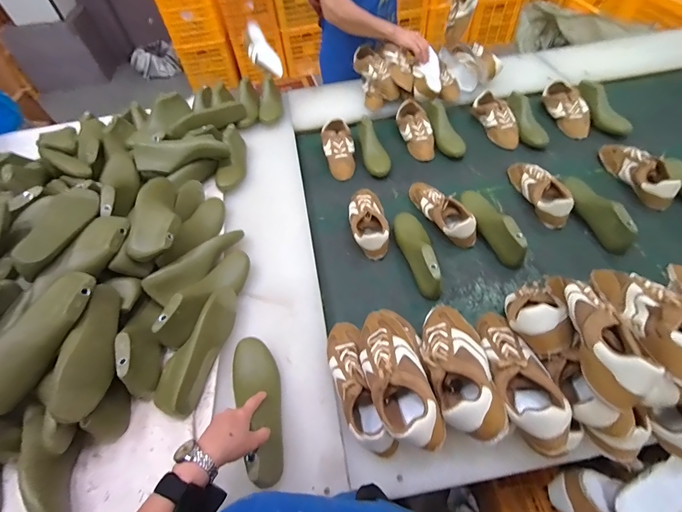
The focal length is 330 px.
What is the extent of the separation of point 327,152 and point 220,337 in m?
0.666

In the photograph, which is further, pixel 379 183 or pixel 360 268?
pixel 379 183

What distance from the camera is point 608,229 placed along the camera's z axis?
2.667 ft

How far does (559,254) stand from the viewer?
2.723ft

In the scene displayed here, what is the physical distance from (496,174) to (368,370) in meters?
0.762

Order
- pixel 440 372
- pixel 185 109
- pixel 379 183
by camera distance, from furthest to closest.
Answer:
pixel 185 109, pixel 379 183, pixel 440 372

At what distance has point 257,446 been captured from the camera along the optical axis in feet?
1.612

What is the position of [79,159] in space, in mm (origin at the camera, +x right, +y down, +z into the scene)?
(-786, -291, 1004)

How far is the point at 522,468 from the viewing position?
0.522 m

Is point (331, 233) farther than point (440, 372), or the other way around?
point (331, 233)

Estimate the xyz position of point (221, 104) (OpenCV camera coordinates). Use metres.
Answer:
(-0.427, -0.541, 1.189)

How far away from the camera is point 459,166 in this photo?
3.465 ft

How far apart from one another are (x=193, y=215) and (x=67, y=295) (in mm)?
345

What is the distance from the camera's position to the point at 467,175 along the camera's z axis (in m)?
1.022

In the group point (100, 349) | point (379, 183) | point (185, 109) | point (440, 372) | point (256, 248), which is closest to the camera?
point (440, 372)

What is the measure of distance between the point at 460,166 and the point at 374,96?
40.7 cm

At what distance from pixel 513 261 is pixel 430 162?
17.32 inches

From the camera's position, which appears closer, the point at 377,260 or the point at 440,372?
the point at 440,372

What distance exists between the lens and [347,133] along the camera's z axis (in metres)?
1.109

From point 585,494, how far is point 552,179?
709 mm

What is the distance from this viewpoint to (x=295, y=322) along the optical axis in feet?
2.312

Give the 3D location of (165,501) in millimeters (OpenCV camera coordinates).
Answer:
(-207, 289, 393)

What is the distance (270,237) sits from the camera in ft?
2.812
